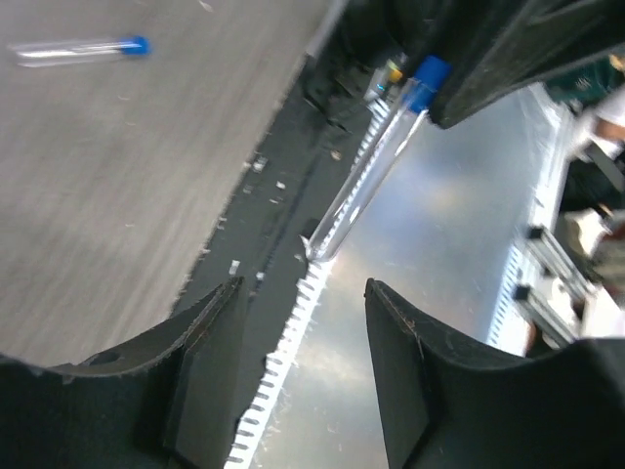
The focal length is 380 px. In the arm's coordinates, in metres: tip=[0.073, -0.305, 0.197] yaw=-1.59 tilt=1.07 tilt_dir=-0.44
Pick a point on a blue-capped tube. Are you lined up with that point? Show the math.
Blue-capped tube: at (104, 49)
Where the gripper would land if lowered straight down: (164, 270)
Error right in the picture: about -0.047 m
Error up in the picture: about 0.158 m
Picture right, in the arm's axes = (cos(yaw), sin(yaw)) = (cos(-1.59), sin(-1.59)) = (-0.019, -1.000)
Picture up, in the arm's axes = (-sin(yaw), cos(yaw)) = (1.000, -0.019)
Move = error right * picture right + error up * picture up = -0.047 * (-0.019, -1.000) + 0.158 * (1.000, -0.019) = (0.159, 0.044) m
Target = tip + move = (0.073, -0.305) + (0.159, 0.044) = (0.232, -0.261) m
Length of the move = sqrt(0.159^2 + 0.044^2) = 0.165 m
Lined up (within 0.02 m)? 0.165 >= 0.02, so no
